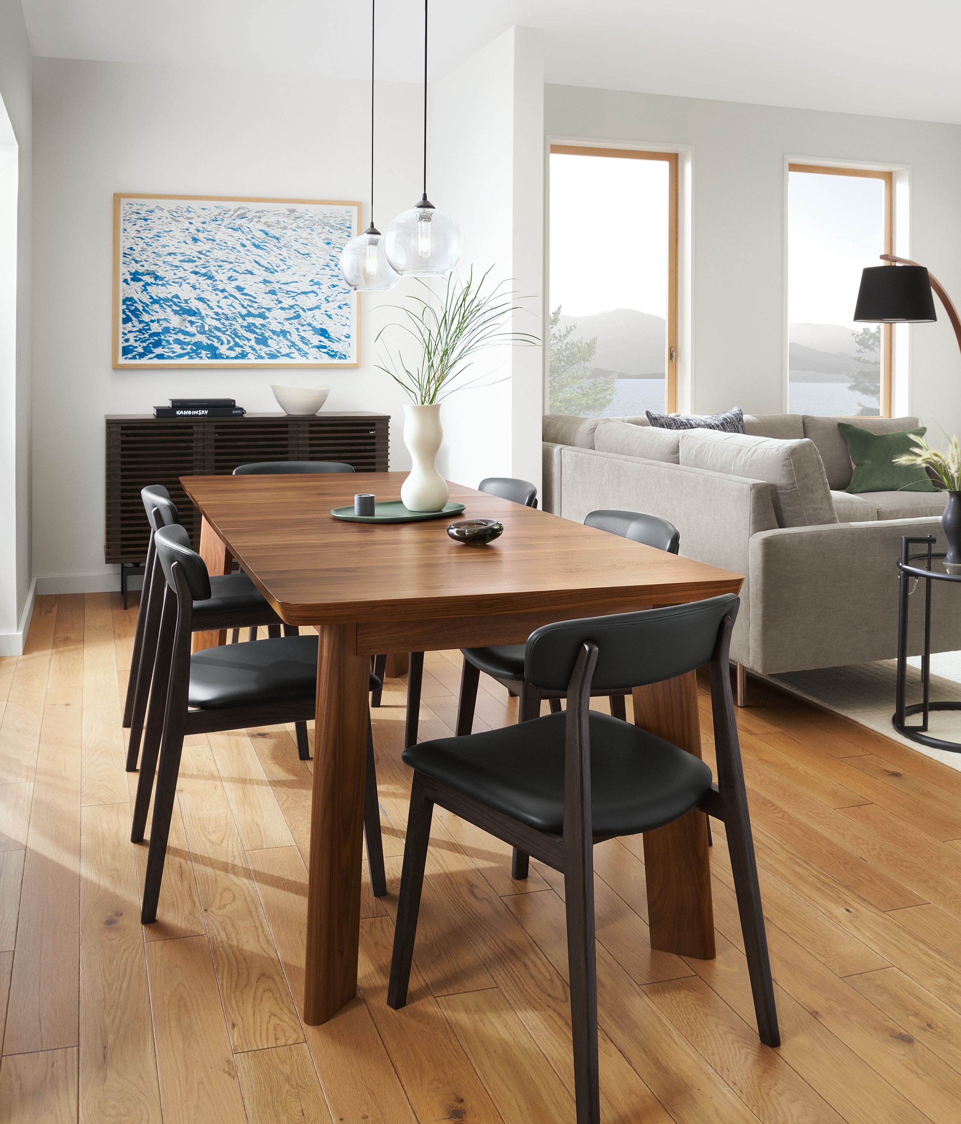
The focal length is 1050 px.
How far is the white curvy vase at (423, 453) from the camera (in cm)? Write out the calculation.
Endpoints: (425, 404), (425, 511)
Real size ≈ 30.0 cm
Size in the image = 511 - 404 = 107 px
Distance from the camera = focal length × real size / size in the image = 1050 × 30.0 / 107 = 294.4 cm
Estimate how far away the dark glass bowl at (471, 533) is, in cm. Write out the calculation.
Endpoints: (446, 530), (503, 530)
Real size ≈ 13.3 cm
Size in the image = 503 - 446 = 57 px
Distance from the camera = focal length × real size / size in the image = 1050 × 13.3 / 57 = 245.0 cm
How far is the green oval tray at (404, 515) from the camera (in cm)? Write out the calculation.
Endpoints: (332, 515), (464, 506)
Real size ≈ 37.0 cm
Size in the image = √((464 - 332)² + (515 - 506)²) = 132 px
Distance from the camera = focal length × real size / size in the image = 1050 × 37.0 / 132 = 294.3 cm
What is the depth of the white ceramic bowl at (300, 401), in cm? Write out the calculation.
Endpoints: (271, 389), (329, 392)
Real size ≈ 31.5 cm
Size in the image = √((329 - 271)² + (392 - 389)²) = 58 px
Distance from the camera = focal length × real size / size in the image = 1050 × 31.5 / 58 = 570.3 cm
